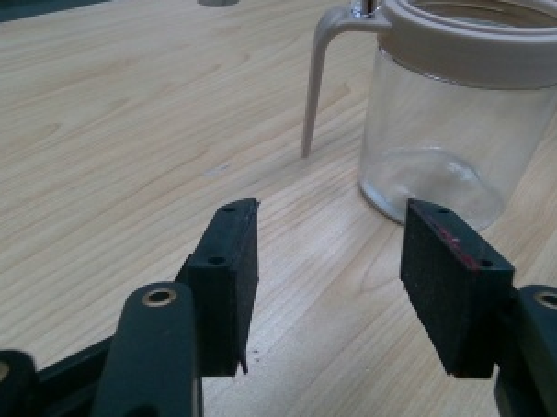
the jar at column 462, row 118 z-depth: 15.3 centimeters
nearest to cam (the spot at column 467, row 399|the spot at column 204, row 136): the spot at column 467, row 399
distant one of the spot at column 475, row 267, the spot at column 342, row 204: the spot at column 342, row 204
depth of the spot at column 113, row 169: 22.8 centimeters
